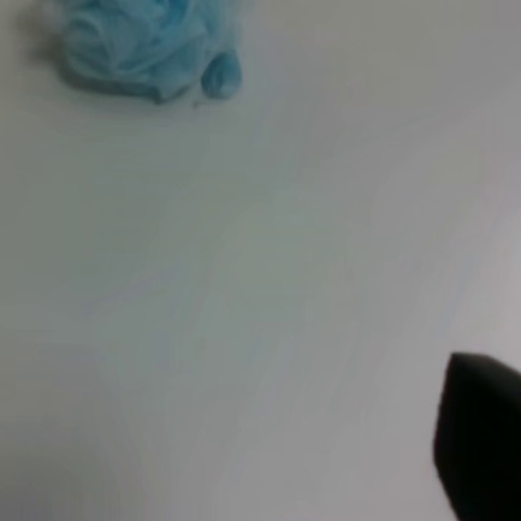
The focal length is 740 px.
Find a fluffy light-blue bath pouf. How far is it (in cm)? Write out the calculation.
Pixel: (143, 22)
Endpoints: (52, 27), (236, 27)
Size in pixels = 236 - 52 = 184 px
Real size ≈ 12.6 cm
Distance from the camera = focal length * real size / size in pixels = 740 * 12.6 / 184 = 50.7 cm
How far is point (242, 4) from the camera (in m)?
0.59
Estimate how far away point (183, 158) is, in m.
0.50
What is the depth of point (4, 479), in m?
0.37
